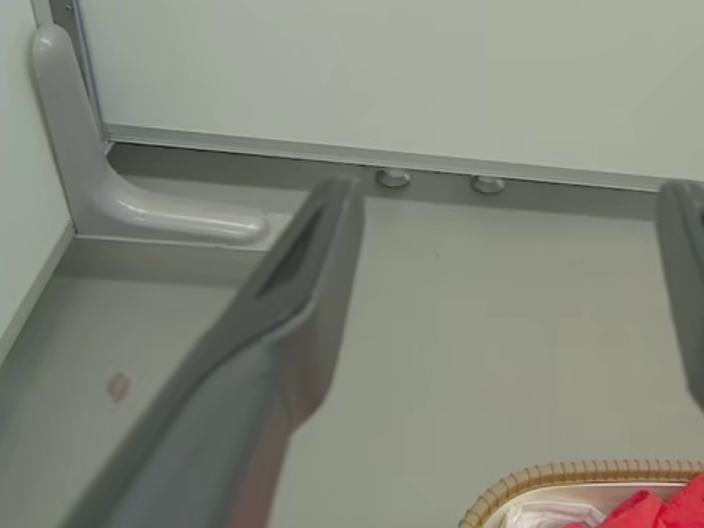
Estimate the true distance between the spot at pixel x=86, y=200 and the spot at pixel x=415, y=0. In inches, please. ~12 in.
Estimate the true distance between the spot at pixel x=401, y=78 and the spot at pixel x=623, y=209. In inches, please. ~13 in.
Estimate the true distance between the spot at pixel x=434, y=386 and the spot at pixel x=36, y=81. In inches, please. ~15 in.
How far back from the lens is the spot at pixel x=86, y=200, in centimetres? ~63 cm.
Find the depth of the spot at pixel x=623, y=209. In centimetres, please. ~81 cm.
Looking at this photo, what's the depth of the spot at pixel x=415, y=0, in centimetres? ~62 cm.
